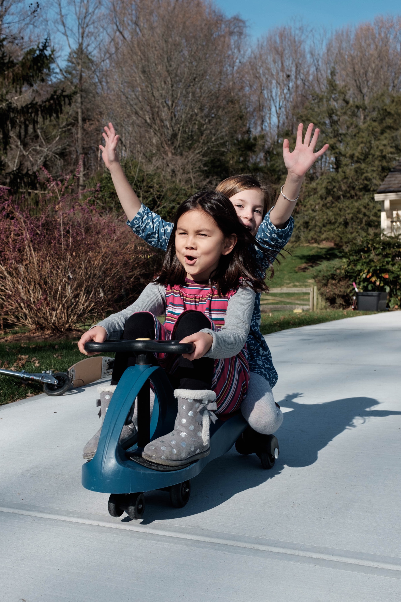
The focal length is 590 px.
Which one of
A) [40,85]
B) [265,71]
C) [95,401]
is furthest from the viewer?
[265,71]

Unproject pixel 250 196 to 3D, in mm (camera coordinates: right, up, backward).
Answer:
(243, 504, -2854)

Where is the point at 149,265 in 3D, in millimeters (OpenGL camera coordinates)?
(-979, 674, -11316)

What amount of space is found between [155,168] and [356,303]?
29.2ft

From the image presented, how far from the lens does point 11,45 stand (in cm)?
2003

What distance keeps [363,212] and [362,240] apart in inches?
369

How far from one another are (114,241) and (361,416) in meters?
6.09

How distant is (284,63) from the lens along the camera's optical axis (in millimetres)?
31019

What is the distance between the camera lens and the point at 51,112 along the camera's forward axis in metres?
13.4

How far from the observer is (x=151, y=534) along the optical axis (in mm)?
1958

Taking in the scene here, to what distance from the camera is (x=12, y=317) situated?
8010 millimetres

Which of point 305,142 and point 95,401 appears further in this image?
point 95,401

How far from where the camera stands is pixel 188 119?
2155cm

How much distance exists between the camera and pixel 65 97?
1352 centimetres

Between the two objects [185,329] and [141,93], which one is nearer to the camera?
[185,329]

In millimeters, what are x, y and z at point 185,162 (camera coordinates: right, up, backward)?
(-521, 4758, -20185)

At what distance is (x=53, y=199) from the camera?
953cm

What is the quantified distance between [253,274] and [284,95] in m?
30.6

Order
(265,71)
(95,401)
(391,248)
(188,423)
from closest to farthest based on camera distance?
1. (188,423)
2. (95,401)
3. (391,248)
4. (265,71)

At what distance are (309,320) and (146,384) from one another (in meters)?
6.97

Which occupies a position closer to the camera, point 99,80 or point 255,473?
point 255,473

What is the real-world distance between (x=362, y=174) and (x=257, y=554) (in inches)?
838

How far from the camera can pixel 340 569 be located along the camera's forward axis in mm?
1741
